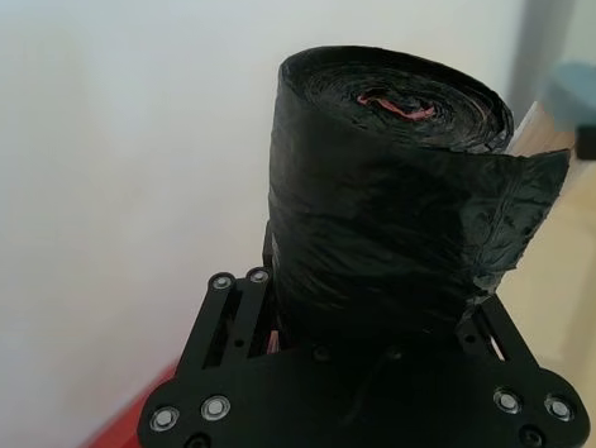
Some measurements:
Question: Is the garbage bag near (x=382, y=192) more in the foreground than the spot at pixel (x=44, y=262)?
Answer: yes

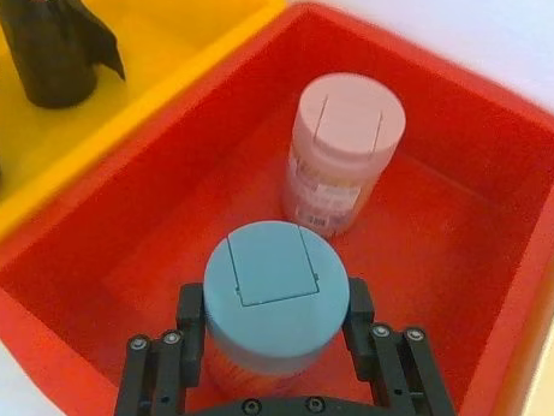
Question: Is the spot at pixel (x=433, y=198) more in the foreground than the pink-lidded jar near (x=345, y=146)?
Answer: no

